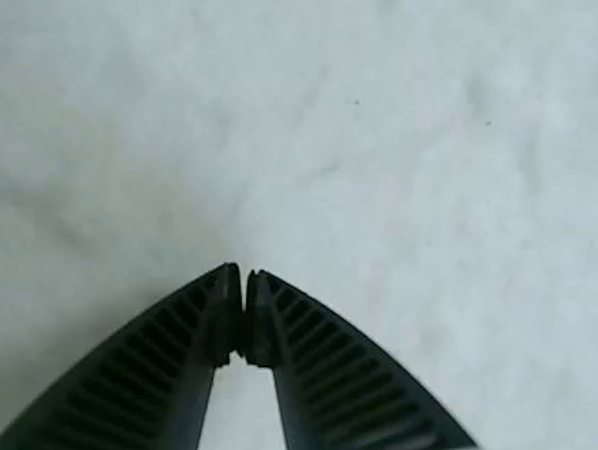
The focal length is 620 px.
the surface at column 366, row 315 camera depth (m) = 0.14
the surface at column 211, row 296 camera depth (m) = 0.12
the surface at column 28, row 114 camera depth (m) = 0.13
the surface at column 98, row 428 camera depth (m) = 0.09
